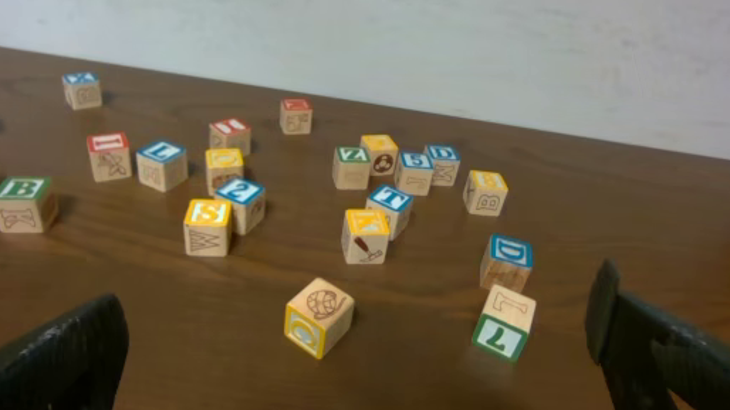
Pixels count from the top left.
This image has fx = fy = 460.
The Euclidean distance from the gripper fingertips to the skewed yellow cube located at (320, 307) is eighteen centimetres.
